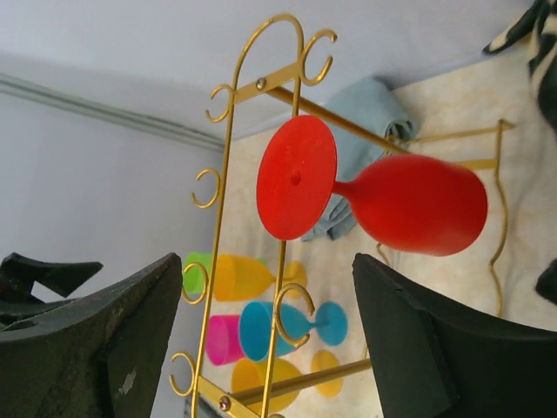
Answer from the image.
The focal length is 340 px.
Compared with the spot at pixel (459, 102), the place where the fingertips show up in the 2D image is lower.
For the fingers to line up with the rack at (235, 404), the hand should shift 2.5 centimetres left.
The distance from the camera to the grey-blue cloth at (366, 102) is 52.4 centimetres.
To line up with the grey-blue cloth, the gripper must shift right.
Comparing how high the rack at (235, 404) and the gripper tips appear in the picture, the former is lower.
